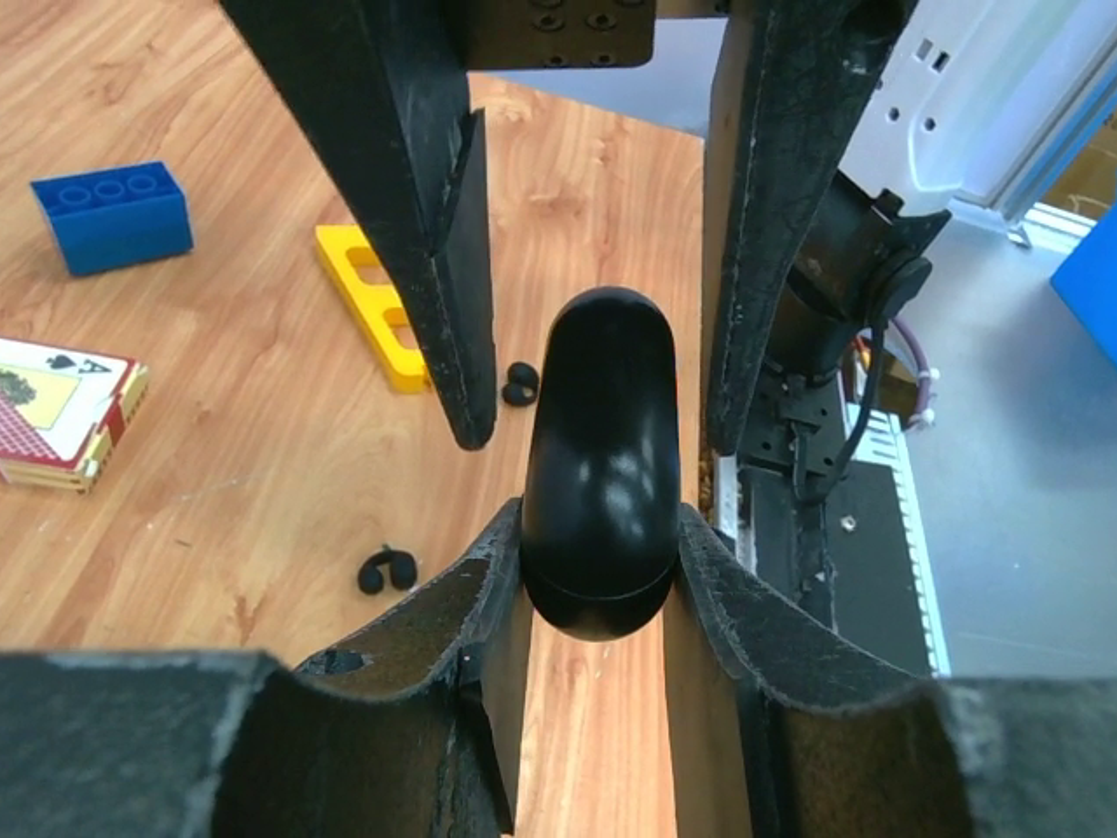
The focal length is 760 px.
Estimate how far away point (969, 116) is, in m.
0.346
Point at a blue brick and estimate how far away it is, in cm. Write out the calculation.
Position in the image: (114, 208)
Opposite edges: (104, 169), (122, 265)
Apparent span = sqrt((122 - 104)^2 + (265 - 169)^2) = 98 px
True span: about 5.1 cm
Depth = focal length * true span / apparent span = 760 * 5.1 / 98 = 39.6 cm
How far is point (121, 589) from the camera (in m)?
0.316
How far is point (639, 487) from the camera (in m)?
0.110
